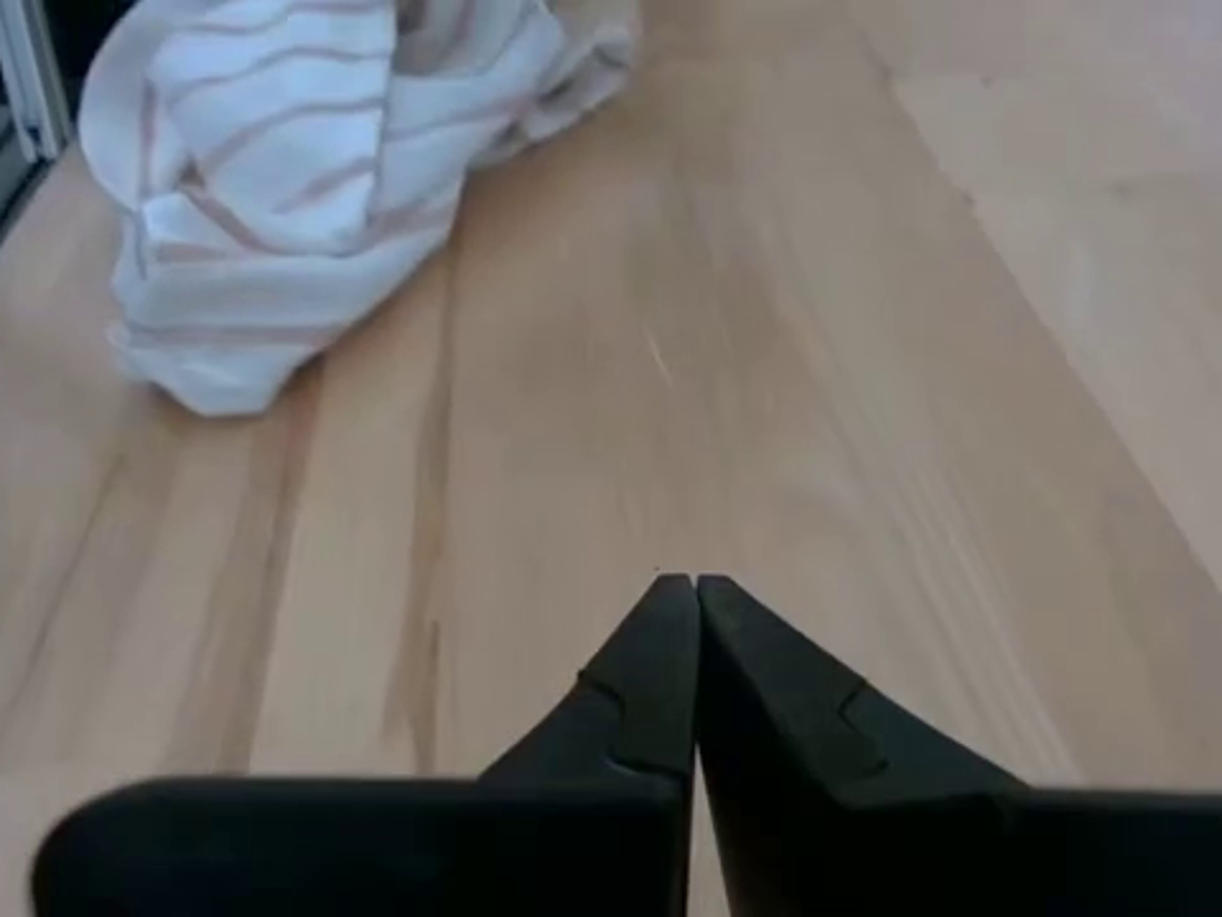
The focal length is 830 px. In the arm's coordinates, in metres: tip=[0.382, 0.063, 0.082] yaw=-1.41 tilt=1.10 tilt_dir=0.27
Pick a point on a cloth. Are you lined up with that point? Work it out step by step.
Cloth: at (294, 118)
Where the gripper would land if it went straight down: (761, 821)
Error right in the picture ≈ -0.139 m
Error up in the picture ≈ 0.239 m
Picture right, in the arm's axes = (cos(yaw), sin(yaw)) = (cos(-1.41), sin(-1.41)) = (0.160, -0.987)
Picture up, in the arm's axes = (-sin(yaw), cos(yaw)) = (0.987, 0.160)
Move = error right · picture right + error up · picture up = -0.139 · (0.160, -0.987) + 0.239 · (0.987, 0.160) = (0.214, 0.175) m
New position = tip + move = (0.382, 0.063) + (0.214, 0.175) = (0.596, 0.238) m
Distance to move = √(0.214² + 0.175²) = 0.276 m
Lined up (within 0.02 m)? 0.276 ≥ 0.02, so no
